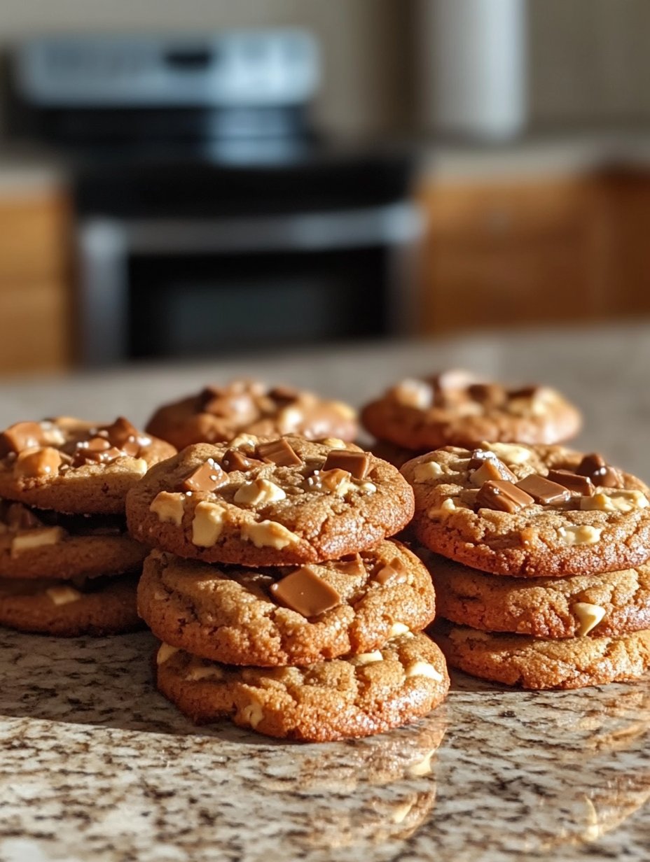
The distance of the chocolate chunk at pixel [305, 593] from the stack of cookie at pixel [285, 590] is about 0.6cm.
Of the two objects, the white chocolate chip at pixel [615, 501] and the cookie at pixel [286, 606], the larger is the cookie.
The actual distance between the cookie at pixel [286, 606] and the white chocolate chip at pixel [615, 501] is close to 11.2cm.
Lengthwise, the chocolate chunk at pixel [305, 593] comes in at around 2.0cm.
